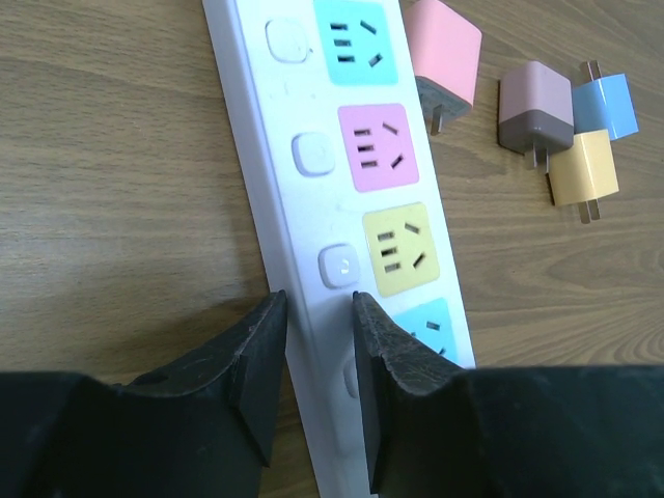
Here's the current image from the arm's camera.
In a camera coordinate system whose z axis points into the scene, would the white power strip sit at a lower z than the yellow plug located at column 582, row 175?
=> Yes
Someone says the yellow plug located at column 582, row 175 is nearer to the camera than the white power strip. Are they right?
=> No
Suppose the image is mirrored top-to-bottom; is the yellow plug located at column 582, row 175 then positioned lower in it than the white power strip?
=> No
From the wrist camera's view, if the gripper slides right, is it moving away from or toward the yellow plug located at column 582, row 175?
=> Toward
